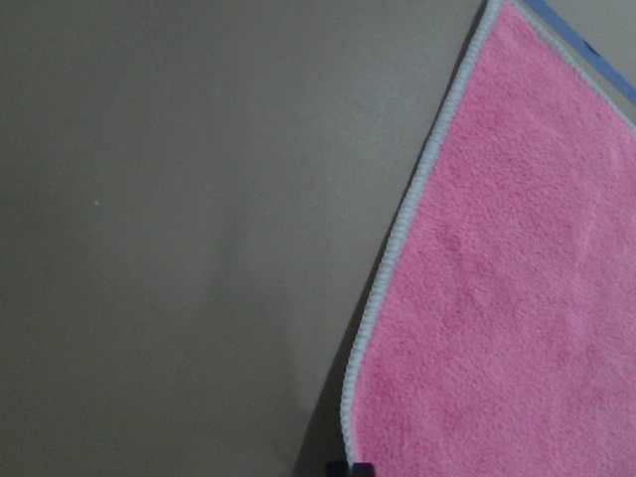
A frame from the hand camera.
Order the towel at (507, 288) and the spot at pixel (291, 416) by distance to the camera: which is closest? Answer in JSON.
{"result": "spot at pixel (291, 416)"}

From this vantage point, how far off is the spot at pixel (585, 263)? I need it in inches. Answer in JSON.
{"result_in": 9.0}

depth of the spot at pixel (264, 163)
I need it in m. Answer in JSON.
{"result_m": 0.166}

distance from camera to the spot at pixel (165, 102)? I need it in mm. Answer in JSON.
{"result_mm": 153}

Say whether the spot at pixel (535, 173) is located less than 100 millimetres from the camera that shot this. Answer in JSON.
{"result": false}

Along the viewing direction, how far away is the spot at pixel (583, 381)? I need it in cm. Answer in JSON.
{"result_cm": 22.1}

